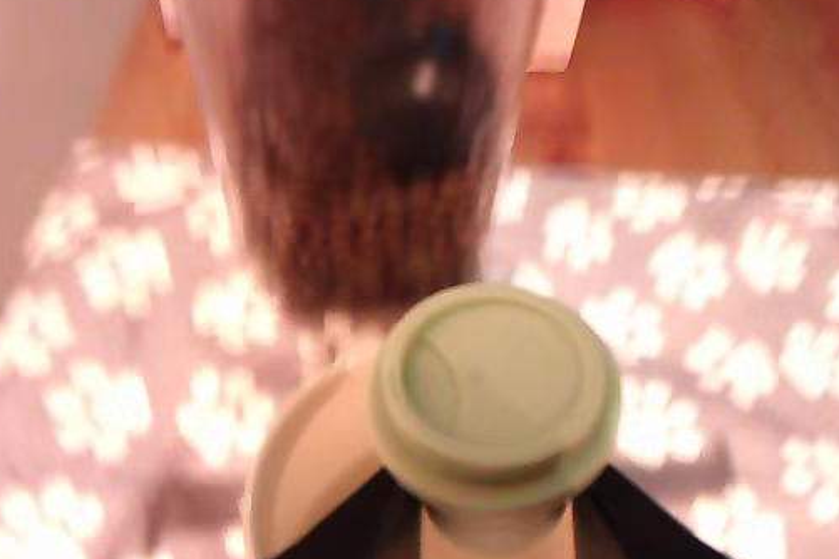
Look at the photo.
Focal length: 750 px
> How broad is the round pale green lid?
3.3cm.
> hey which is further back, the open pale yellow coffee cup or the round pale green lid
The open pale yellow coffee cup.
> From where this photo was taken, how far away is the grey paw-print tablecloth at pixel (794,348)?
29.6cm.
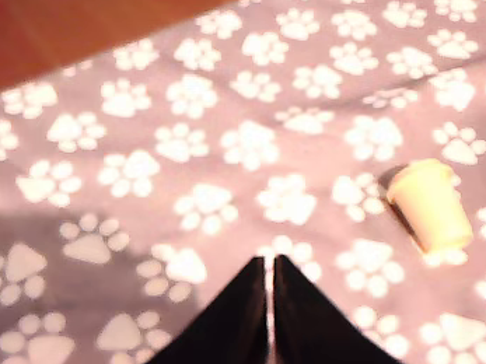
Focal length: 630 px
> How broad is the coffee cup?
3.4cm.
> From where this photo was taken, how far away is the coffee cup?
32.2cm.
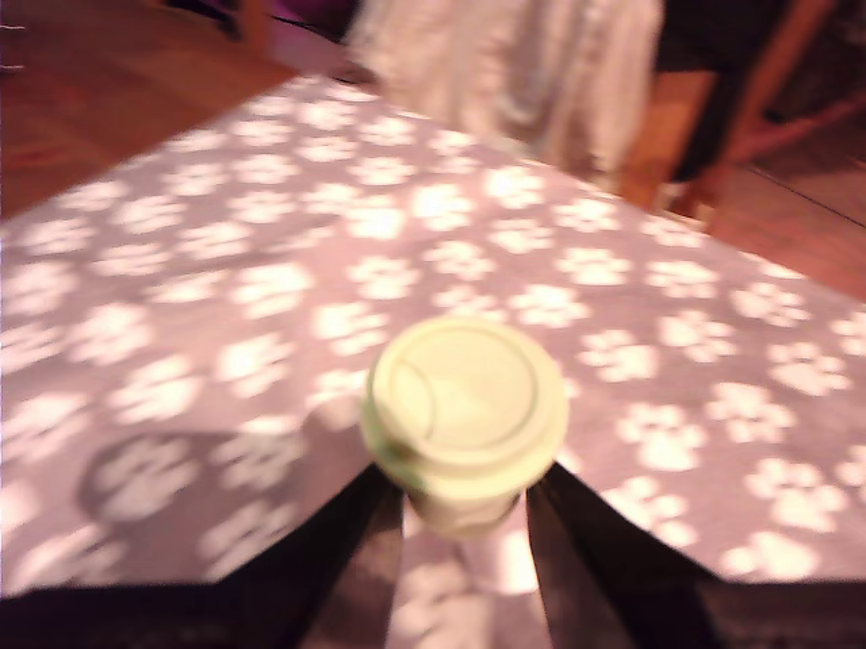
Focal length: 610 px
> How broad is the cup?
3.3cm.
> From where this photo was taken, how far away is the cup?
9.1cm.
